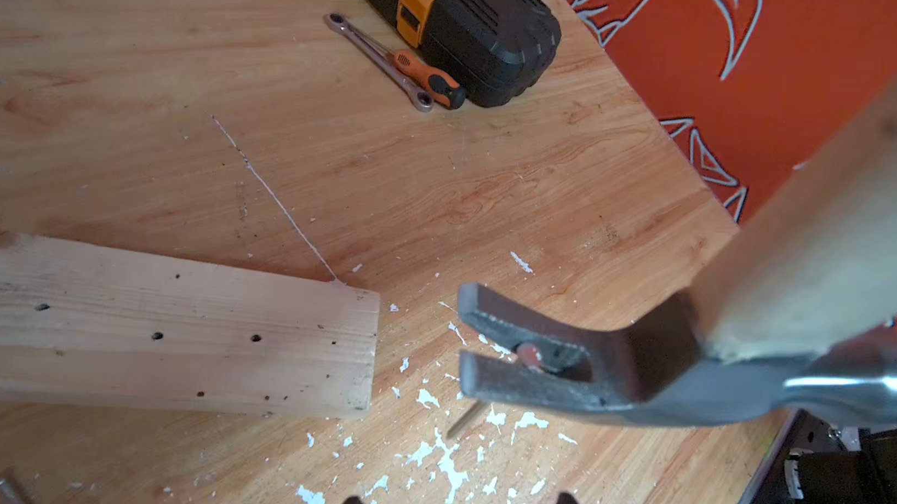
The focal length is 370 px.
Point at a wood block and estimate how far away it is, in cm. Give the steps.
Location: (78, 323)
Opposite edges: (147, 407), (158, 256)
Span in the image = sqrt((158 - 147)**2 + (407 - 256)**2) = 151 px
Real span ~ 8.1 cm
Depth = focal length * real span / span in the image = 370 * 8.1 / 151 = 19.8 cm
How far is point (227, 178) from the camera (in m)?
0.29
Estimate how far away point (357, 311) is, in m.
0.25
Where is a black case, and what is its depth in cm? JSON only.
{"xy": [491, 29], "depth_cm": 38.2}
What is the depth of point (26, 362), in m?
0.18
